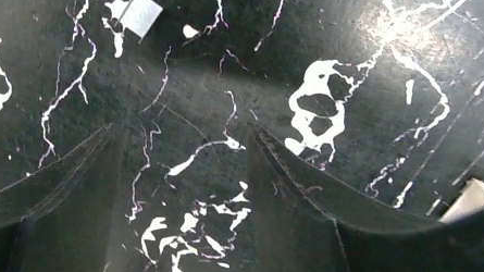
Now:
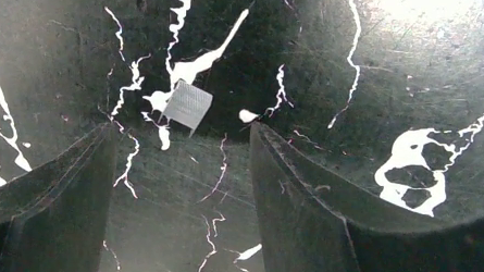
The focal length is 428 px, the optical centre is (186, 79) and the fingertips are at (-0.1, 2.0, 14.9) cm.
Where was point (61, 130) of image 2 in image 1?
[31, 28]
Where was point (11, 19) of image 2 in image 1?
out of view
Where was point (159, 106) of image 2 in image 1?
[117, 14]
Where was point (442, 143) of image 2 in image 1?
[343, 75]
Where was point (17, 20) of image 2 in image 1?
out of view
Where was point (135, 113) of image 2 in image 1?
[96, 19]
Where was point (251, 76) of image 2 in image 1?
out of view
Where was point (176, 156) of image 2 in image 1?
[126, 64]
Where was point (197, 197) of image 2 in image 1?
[139, 107]
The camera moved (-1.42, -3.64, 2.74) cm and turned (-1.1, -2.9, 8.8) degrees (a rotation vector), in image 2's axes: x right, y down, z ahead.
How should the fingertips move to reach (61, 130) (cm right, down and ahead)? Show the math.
Same point in image 1: (31, 28)
Lens distortion: small
Without the rotation = (31, 28) rotated by (1.1, 2.9, -8.8) degrees = (48, 43)
Shift in y = 43 − 130 = -87 px
Pixels from centre = 43 − 79 = -36 px
Depth = (focal length × move down − pixels from centre × move ahead) / shift = (428 × (-3.64) − (-36) × 2.74) / (-87) = (-1557.92 − (-98.64)) / (-87) = -1459.28 / (-87) = 16.8 cm
Right of the camera = (x − centre x) × depth / focal length = (61 − 186) × 16.8 / 428 = -4.9 cm
Down from the camera = (y − centre y) × depth / focal length = (130 − 79) × 16.8 / 428 = 2.0 cm
From the fingertips = (right, down, depth) − fingertips = (-4.9, 2.0, 16.8) − (-0.1, 2.0, 14.9) = (-4.8, 0.0, 1.9) cm
If I closed now, would that point be between the fingertips? maybe
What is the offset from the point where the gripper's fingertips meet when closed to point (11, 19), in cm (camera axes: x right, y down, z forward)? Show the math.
Same point in image 1: out of view, so can't triangulate
Estimated depth ≈ 14.5 cm
Right of the camera = (x − centre x) × depth / focal length = (11 − 186) × 14.5 / 428 = -5.9 cm
Down from the camera = (y − centre y) × depth / focal length = (19 − 79) × 14.5 / 428 = -2.0 cm
From the fingertips = (right, down, depth) − fingertips = (-5.9, -2.0, 14.5) − (-0.1, 2.0, 14.9) = (-5.8, -4.0, -0.4) cm
If I closed now, would that point be between the fingertips? no
